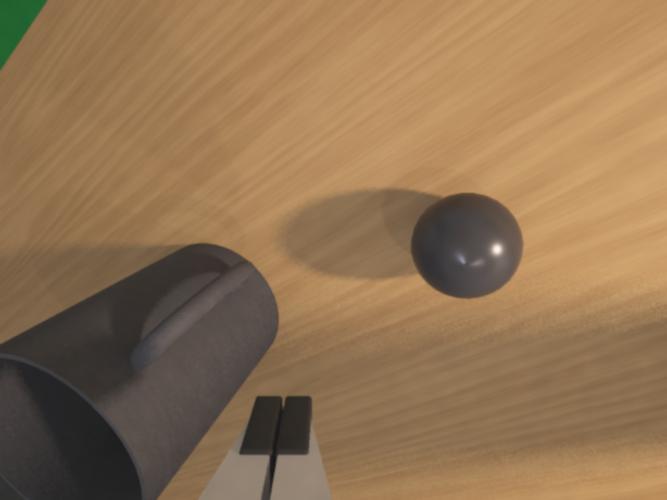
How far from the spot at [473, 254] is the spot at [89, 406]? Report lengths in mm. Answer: 233
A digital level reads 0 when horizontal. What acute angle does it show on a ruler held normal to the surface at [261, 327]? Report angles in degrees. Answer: 0
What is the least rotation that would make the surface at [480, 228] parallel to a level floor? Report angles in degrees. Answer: 37
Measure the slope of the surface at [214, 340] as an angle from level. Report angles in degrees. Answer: 90
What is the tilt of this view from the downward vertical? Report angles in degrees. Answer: 26
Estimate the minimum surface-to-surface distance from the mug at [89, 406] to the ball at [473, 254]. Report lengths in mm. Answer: 85
